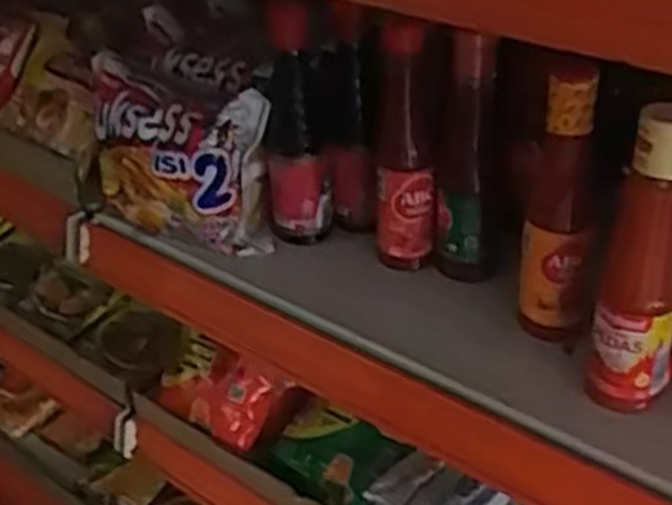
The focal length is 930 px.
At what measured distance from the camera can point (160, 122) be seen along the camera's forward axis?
1.995ft

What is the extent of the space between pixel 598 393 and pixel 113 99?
371mm

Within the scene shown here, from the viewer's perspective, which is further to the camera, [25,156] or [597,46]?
[25,156]

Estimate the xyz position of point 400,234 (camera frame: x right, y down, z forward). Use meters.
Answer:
(0.041, -0.011, 0.588)

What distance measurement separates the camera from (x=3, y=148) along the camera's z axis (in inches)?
28.50

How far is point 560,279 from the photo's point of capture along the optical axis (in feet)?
1.690

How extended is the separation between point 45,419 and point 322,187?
671 mm

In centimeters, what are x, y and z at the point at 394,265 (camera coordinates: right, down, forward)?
(3.8, 0.9, 60.8)

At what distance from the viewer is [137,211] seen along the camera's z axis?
25.51 inches

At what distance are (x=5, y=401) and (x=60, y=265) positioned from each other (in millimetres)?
313

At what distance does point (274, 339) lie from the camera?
1.871 feet

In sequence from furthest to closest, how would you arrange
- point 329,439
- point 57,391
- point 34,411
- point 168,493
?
point 34,411
point 168,493
point 57,391
point 329,439

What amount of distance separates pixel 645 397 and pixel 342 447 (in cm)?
27.1

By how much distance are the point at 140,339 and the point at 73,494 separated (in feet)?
0.972

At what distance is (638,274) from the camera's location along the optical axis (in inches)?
21.87

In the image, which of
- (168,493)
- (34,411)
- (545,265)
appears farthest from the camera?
(34,411)

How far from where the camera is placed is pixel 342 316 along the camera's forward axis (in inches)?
22.58

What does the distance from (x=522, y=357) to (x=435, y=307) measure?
0.242 feet

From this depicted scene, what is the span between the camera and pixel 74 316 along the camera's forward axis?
90.1 cm

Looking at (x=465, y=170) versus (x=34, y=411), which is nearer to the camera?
(x=465, y=170)

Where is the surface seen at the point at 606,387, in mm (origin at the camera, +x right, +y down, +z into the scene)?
(141, 70, 483)

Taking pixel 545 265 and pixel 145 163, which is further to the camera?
pixel 145 163

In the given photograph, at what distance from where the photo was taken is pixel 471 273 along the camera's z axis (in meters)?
0.596
